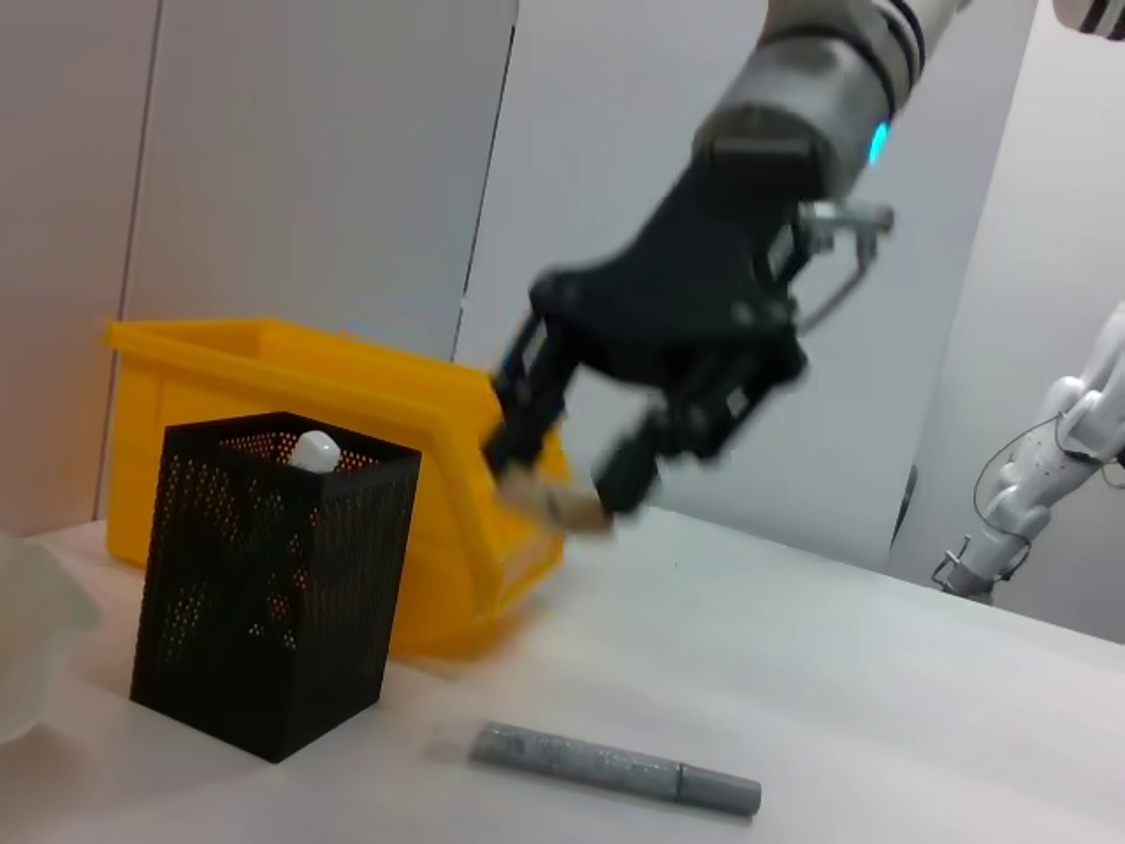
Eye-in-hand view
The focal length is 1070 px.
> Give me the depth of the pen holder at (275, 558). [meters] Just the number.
0.383
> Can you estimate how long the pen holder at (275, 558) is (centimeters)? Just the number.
13.7
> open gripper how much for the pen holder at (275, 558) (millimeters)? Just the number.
97
